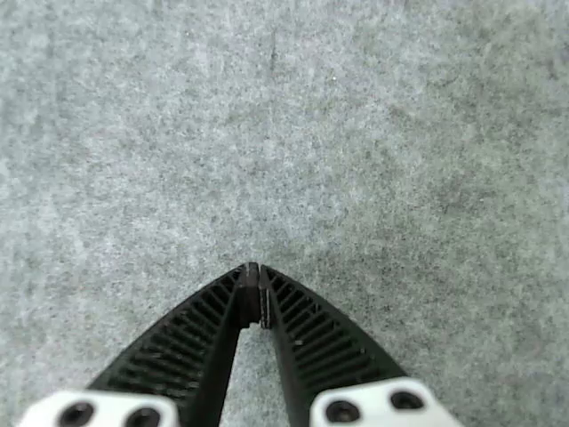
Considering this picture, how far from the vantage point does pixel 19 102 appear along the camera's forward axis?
0.147 meters

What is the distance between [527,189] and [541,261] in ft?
0.078

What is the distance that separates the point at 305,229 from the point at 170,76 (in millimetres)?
72

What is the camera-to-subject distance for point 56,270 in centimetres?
14.0

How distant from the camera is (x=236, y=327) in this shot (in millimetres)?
109

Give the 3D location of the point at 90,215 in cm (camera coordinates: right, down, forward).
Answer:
(-6.4, 0.2, 14.1)

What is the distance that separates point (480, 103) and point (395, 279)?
66mm

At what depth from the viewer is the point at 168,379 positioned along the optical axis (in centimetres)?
7.9

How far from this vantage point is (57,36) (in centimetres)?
14.8

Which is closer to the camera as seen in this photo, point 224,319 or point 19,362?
point 224,319

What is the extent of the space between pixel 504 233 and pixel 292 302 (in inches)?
2.98

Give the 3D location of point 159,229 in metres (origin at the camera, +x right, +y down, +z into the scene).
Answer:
(-0.039, 0.007, 0.139)

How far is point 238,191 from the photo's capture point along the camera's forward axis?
13.8 centimetres

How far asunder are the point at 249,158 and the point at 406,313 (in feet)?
0.238

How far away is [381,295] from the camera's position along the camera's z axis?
13.2 cm

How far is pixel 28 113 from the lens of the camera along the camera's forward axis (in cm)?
14.6

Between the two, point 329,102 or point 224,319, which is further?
point 329,102

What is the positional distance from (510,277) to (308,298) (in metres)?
0.072

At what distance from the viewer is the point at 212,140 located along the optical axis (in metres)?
0.140

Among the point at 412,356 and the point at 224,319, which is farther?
the point at 412,356

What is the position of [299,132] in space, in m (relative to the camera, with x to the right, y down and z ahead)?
(0.008, -0.026, 0.138)
